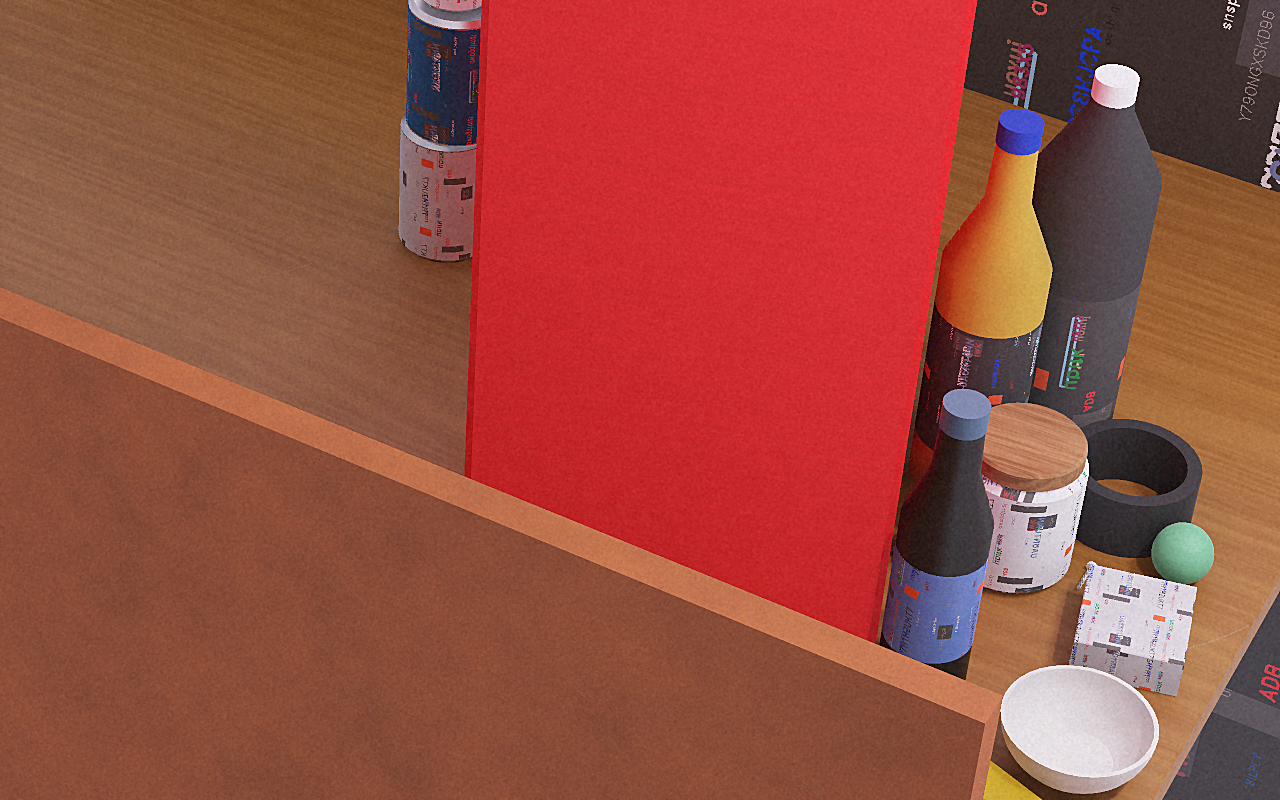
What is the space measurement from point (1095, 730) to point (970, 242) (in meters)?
0.336

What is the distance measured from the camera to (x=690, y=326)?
1775mm

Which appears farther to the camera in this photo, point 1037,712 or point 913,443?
point 913,443

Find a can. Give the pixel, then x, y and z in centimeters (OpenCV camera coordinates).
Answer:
(443,75), at (-14.5, -24.0, 215.1)

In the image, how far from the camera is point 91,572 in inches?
58.98

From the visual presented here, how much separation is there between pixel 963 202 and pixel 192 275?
2.061 ft

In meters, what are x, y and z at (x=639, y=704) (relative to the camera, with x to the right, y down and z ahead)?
(0.000, 0.141, 1.347)

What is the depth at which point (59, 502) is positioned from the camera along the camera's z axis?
148.0 centimetres

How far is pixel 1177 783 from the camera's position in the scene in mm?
2827

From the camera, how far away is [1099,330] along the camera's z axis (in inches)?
79.96

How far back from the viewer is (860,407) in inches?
70.49

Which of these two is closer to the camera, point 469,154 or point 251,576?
point 251,576

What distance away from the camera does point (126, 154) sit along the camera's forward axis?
235.4cm

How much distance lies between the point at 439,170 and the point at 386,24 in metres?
0.370

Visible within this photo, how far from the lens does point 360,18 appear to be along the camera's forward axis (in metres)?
2.543

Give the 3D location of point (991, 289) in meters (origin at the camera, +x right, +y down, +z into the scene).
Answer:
(0.236, -0.074, 1.960)

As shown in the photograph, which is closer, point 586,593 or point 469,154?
point 586,593

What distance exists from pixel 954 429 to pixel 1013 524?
7.63 inches
